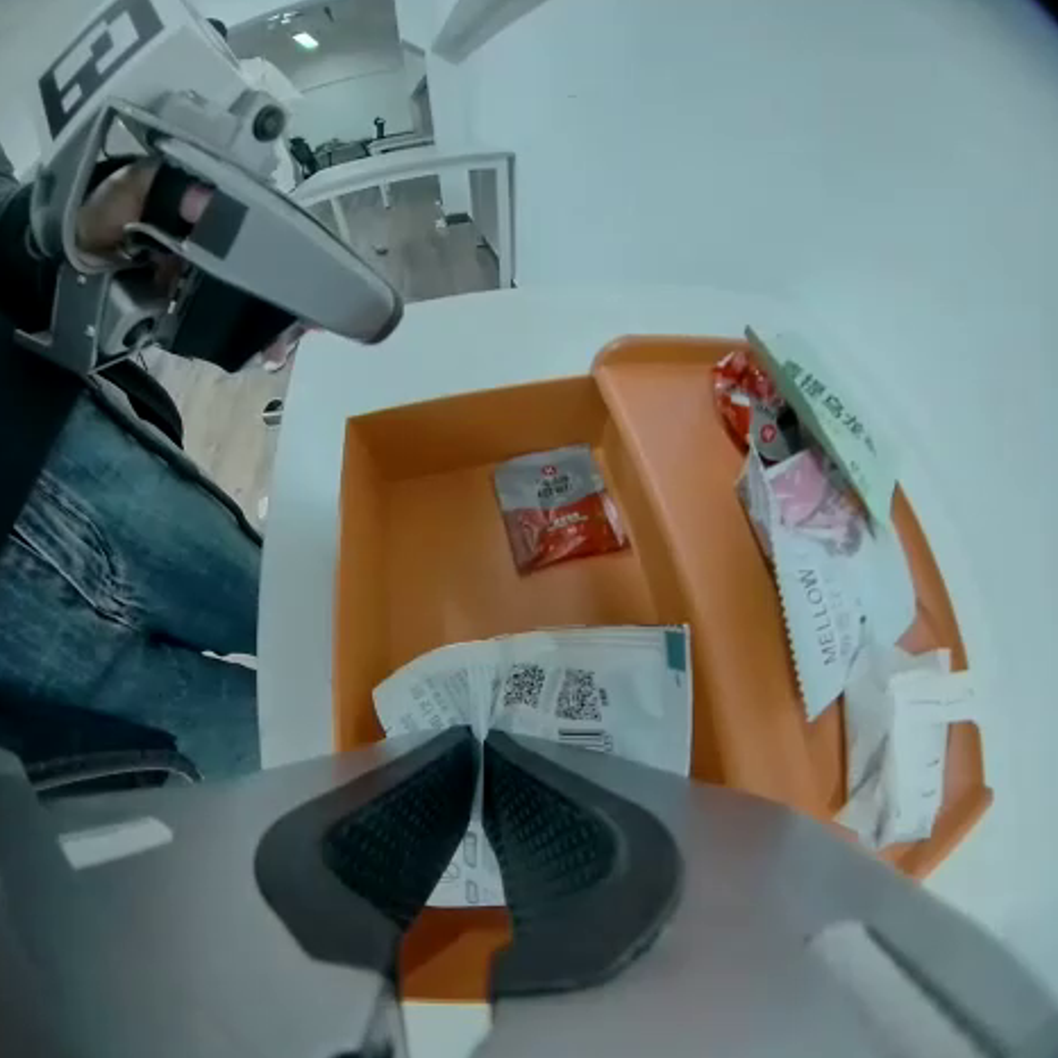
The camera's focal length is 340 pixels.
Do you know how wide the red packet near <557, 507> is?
5.9 cm

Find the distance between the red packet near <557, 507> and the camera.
18.2 cm

